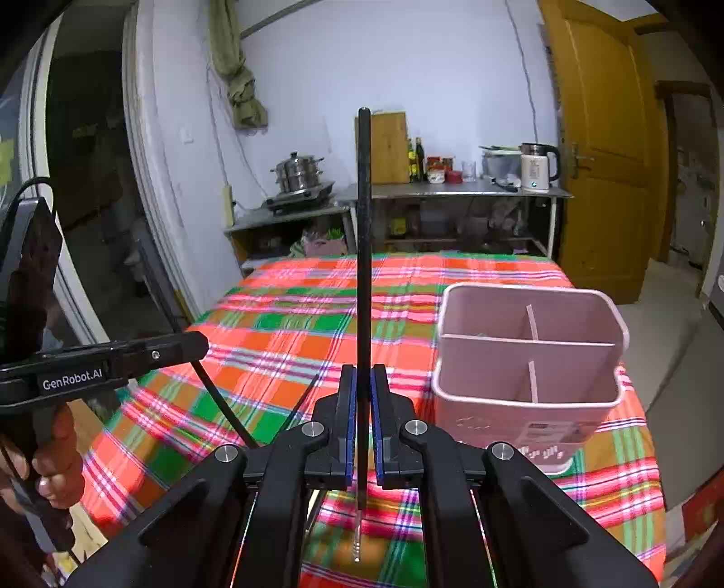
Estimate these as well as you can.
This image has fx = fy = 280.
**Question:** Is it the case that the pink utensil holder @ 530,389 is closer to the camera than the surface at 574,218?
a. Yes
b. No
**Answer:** a

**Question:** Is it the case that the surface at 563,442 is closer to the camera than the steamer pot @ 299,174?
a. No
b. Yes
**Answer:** b

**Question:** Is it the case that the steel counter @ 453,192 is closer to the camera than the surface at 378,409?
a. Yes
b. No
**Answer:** b

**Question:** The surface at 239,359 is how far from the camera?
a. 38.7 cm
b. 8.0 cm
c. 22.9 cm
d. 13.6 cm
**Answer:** a

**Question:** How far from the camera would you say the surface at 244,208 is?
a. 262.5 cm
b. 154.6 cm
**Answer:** b

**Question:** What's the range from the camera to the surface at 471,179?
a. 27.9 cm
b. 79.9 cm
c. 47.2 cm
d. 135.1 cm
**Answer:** d

